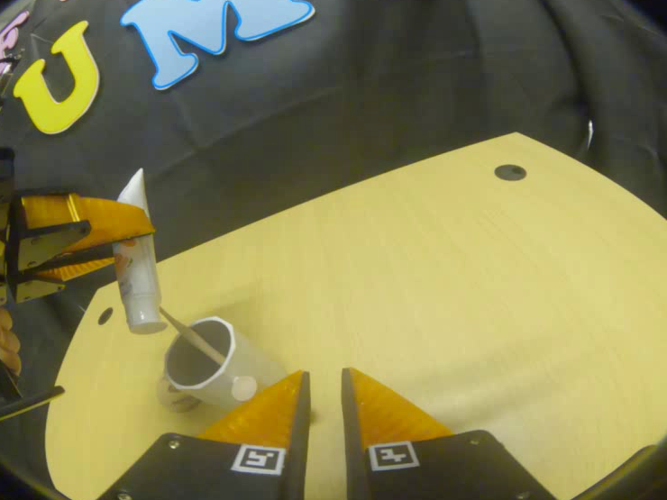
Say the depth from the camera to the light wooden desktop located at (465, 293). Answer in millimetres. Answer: It's about 276 mm away.
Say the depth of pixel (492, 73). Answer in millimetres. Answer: It's about 430 mm away.
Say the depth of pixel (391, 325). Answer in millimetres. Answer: It's about 281 mm away.
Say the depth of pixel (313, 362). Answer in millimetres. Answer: It's about 278 mm away.
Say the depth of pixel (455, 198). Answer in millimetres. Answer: It's about 399 mm away.
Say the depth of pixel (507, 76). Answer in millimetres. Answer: It's about 429 mm away.
